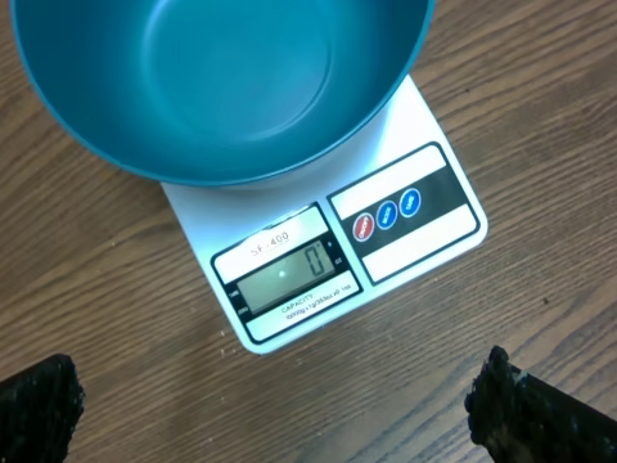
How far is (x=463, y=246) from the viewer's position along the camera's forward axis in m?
0.23

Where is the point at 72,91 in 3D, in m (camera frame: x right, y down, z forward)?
(-0.103, -0.061, 0.176)

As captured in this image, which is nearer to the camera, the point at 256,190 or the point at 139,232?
the point at 256,190

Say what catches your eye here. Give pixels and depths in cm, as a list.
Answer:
- label (271, 242): 23.1 cm
- display (286, 278): 23.2 cm

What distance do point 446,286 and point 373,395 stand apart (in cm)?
7.6

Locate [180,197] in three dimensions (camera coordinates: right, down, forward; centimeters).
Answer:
(-7.3, -1.9, 23.4)

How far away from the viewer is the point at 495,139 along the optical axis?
0.26 meters

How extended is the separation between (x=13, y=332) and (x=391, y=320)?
233mm

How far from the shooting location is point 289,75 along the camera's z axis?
8.75 inches

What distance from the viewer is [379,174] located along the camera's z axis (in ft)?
0.76

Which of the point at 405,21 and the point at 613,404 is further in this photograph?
the point at 613,404

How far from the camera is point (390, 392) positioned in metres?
0.24

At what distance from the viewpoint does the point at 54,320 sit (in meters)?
0.25

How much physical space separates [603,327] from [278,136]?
0.693 ft

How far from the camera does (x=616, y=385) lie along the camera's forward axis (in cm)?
24.0

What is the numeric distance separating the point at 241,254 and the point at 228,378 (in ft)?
0.25

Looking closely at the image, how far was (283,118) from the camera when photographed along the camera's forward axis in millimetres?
222

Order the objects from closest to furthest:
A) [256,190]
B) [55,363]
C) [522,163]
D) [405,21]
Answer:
[55,363]
[405,21]
[256,190]
[522,163]
